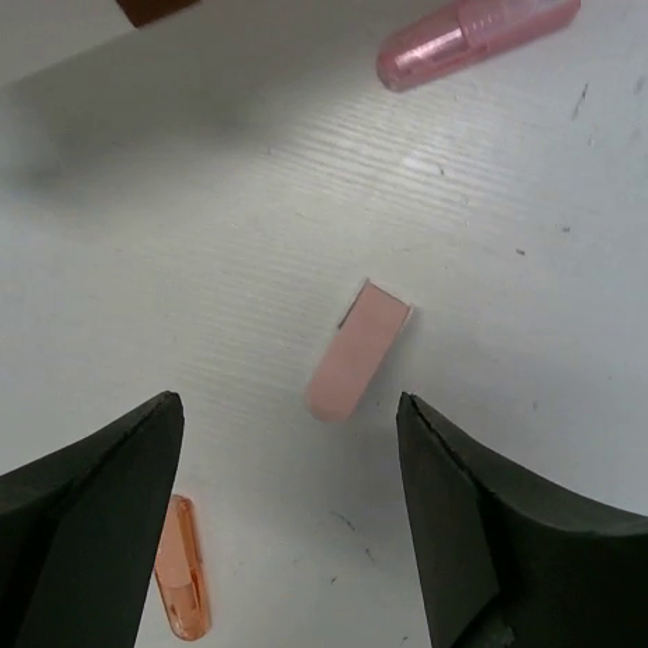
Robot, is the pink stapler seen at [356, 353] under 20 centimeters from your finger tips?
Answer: Yes
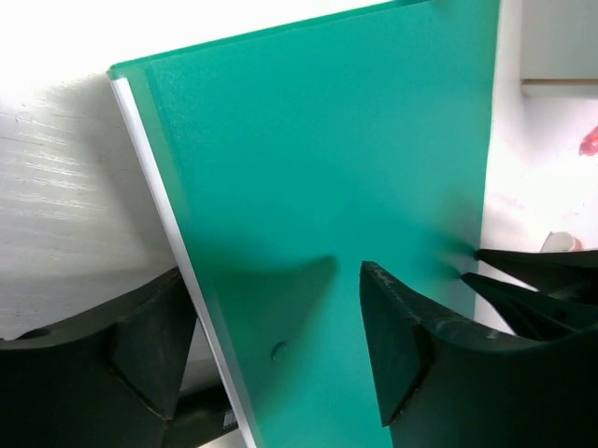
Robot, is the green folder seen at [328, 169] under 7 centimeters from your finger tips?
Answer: Yes
